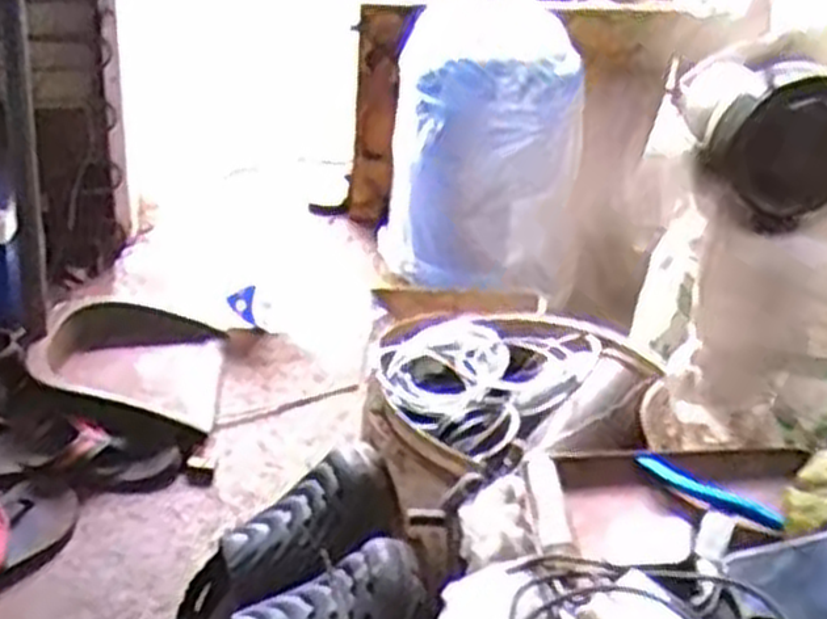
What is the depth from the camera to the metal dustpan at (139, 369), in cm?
141.1
